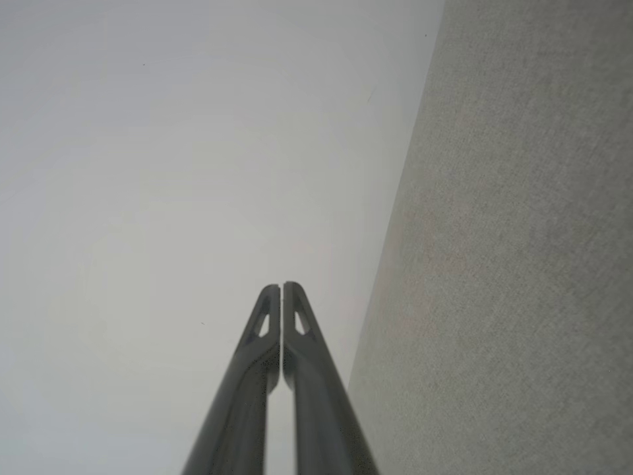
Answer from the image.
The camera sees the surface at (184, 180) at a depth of 55.5 cm.
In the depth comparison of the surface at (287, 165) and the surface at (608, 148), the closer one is the surface at (608, 148).
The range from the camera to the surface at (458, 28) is 28.0 cm.
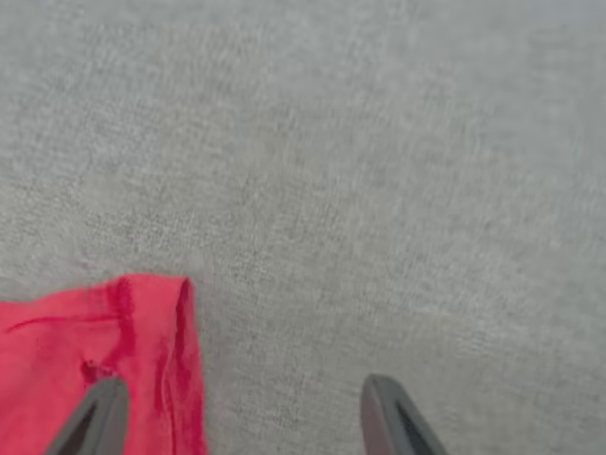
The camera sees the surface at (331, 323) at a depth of 18.5 cm.
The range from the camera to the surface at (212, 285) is 18.2 cm.
